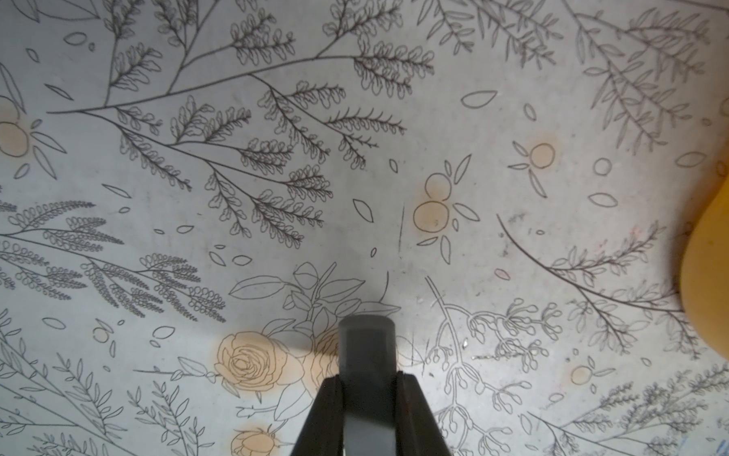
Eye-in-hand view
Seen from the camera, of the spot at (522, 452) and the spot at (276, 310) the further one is the spot at (522, 452).
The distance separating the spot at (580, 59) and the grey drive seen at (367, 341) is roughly 10.7cm.
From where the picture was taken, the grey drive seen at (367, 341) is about 8.9cm away.
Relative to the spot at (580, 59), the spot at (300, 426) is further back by 2.8cm.
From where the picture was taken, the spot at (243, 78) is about 8.4cm away.
